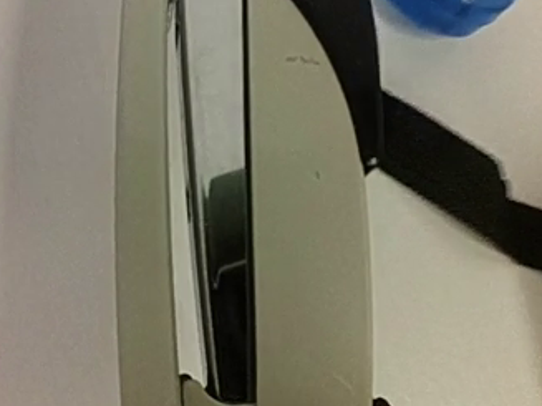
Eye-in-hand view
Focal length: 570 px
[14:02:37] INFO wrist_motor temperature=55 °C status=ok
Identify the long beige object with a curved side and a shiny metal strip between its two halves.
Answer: It looks like a stapler lying on its side.
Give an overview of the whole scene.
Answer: A close-up shows a long beige object with a shiny metal strip running along its middle, lying on a pale surface. Black angular parts extend in from the right, and part of something bright blue shows at the top right.
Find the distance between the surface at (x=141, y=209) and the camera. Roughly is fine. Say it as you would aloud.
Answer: eight centimetres
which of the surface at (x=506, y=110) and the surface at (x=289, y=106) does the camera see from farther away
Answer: the surface at (x=506, y=110)
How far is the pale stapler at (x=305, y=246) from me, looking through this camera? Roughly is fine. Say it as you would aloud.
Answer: eight centimetres
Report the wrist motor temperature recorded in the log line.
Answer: The wrist motor temperature is 55 °C.
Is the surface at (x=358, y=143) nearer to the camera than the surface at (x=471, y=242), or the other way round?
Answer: the surface at (x=358, y=143)
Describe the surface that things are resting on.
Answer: It is a plain, smooth, off-white surface.
